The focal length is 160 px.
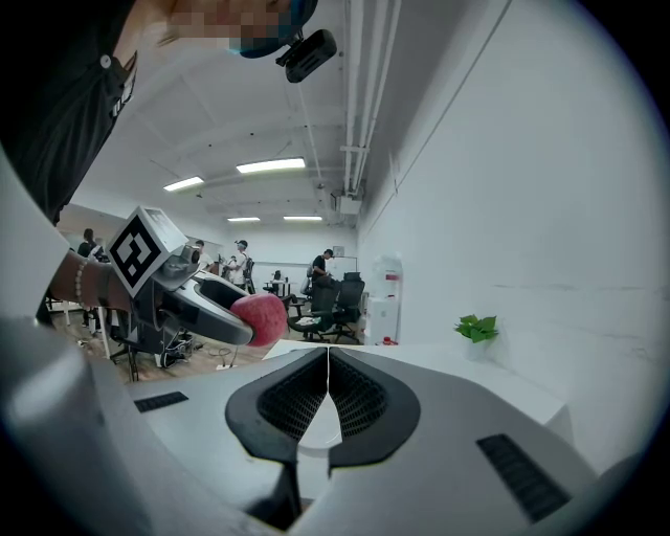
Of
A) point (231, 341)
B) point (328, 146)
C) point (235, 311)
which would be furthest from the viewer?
point (328, 146)

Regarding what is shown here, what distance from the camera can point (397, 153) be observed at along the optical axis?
158.2 cm

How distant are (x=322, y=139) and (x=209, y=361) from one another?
3.684 meters

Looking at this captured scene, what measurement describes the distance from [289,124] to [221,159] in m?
1.752

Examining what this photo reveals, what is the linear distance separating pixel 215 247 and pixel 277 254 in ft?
7.279

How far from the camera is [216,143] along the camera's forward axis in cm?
209.8

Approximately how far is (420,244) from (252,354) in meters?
2.270

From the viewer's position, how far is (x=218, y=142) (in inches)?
82.29

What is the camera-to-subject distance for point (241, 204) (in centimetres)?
425.6

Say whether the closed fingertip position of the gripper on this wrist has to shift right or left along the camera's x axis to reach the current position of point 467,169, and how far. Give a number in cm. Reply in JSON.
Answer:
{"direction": "right", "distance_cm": 70.6}

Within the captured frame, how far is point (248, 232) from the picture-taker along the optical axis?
471.3cm

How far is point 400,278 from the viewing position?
5.183ft

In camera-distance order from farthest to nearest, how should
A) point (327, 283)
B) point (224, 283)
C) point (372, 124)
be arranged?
point (327, 283) > point (372, 124) > point (224, 283)

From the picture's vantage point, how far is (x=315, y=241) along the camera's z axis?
15.167 feet

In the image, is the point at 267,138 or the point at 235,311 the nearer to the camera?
the point at 235,311

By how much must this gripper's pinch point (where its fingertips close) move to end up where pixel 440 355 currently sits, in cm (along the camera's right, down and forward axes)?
(45.6, 33.2, 44.6)

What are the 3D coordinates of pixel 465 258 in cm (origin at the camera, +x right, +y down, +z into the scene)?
(67.2, -4.2, 68.3)

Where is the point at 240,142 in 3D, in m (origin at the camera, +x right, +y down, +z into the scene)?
(-1.772, -2.288, 2.210)

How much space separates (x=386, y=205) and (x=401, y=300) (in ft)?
4.394

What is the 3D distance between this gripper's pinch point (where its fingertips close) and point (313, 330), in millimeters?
1884

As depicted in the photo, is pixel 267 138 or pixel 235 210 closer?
pixel 267 138

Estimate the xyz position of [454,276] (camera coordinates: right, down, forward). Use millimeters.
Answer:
(667, 61, 761)

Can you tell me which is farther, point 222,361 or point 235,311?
point 222,361

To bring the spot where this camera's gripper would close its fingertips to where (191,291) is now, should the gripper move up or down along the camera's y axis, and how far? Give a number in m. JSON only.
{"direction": "up", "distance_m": 0.025}

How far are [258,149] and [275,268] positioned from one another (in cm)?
320.0

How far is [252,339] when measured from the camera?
0.159m

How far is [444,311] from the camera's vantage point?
2.714 ft
